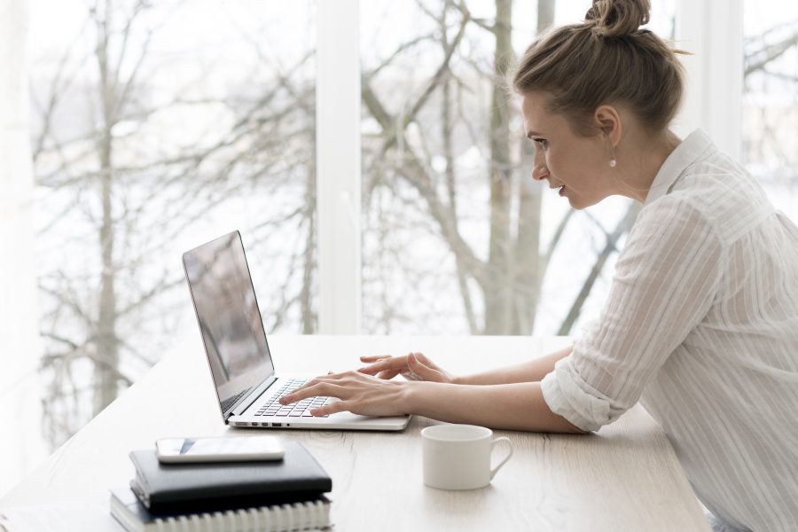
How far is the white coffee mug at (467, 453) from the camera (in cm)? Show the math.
Opposite edges: (421, 453), (512, 453)
Real span parallel to the image plane: about 10.7 cm
Span in the image = 512 - 421 = 91 px
Focal length: about 970 px
Depth = focal length * real span / span in the image = 970 * 10.7 / 91 = 114.1 cm
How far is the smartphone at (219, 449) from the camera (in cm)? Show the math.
Opposite edges: (154, 451), (284, 447)
Real span parallel to the image plane: about 14.3 cm
Span in the image = sqrt((284 - 154)^2 + (451 - 447)^2) = 130 px
Depth = focal length * real span / span in the image = 970 * 14.3 / 130 = 106.7 cm
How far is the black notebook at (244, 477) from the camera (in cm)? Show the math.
Opposite edges: (131, 487), (329, 476)
Real span parallel to the image plane: about 20.5 cm
Span in the image = sqrt((329 - 131)^2 + (487 - 476)^2) = 198 px
Depth = focal length * real span / span in the image = 970 * 20.5 / 198 = 100.4 cm
